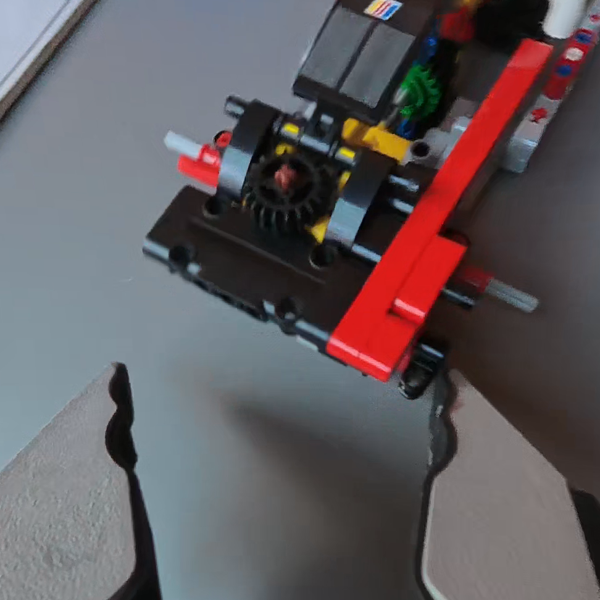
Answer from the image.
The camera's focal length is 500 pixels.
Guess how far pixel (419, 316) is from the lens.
Approximately 11.9 centimetres

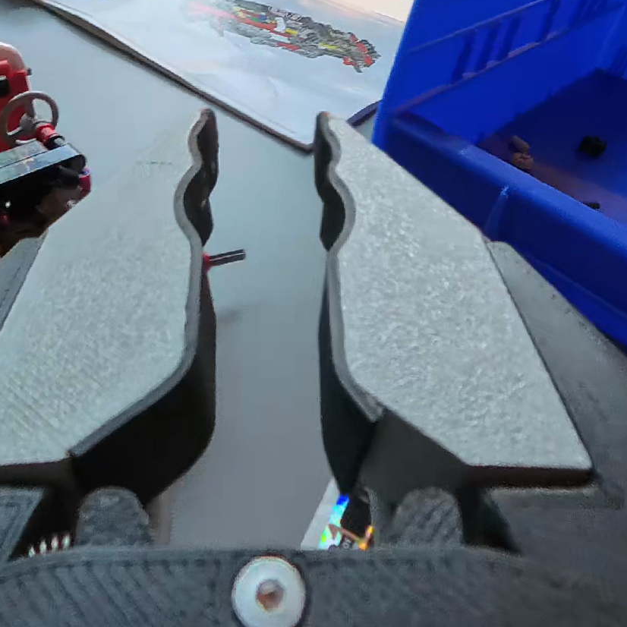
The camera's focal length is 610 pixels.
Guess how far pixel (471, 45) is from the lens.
Approximately 27.6 centimetres

